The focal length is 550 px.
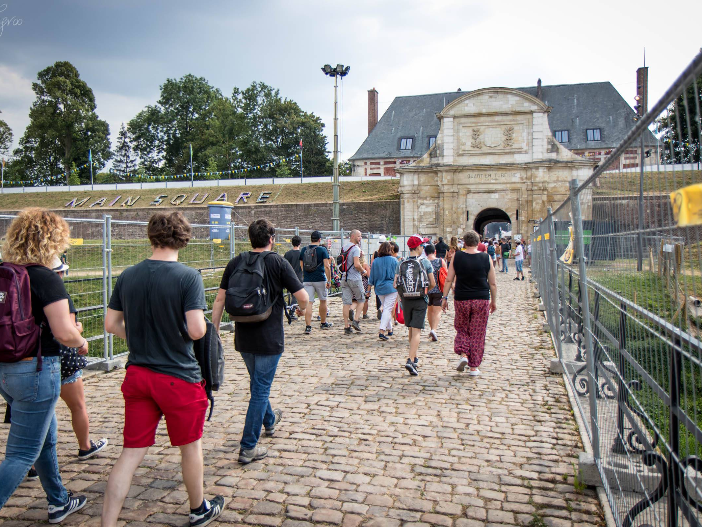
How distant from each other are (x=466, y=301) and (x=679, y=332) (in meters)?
5.09

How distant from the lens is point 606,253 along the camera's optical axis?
3.42 metres

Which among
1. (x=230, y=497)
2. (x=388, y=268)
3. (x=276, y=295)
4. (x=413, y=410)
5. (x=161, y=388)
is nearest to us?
(x=161, y=388)

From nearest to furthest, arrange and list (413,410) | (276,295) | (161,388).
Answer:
1. (161,388)
2. (276,295)
3. (413,410)

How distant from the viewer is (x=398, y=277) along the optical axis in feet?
24.9

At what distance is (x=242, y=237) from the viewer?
13.1 m

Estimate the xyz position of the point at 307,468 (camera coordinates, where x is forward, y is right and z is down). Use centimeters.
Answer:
(413, -33, 155)

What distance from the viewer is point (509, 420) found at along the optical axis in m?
5.27

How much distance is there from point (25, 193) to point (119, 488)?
65.1 meters

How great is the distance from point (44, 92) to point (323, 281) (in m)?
73.6

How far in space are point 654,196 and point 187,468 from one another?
2.80 m

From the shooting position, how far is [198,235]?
44.2 ft

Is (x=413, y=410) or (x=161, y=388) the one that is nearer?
(x=161, y=388)

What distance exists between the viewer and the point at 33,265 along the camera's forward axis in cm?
320

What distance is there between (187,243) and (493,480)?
106 inches

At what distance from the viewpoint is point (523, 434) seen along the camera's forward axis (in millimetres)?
4864

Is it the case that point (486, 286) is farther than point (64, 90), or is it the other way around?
point (64, 90)

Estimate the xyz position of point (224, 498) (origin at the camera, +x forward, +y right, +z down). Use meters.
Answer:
(3.62, -0.84, 1.55)

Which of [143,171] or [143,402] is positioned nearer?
[143,402]

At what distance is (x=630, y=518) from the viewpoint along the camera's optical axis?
273 cm

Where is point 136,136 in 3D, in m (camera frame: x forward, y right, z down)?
(78.63, -30.77, -18.13)

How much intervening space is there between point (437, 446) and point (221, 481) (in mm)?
1775

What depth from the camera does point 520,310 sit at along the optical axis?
44.9 ft
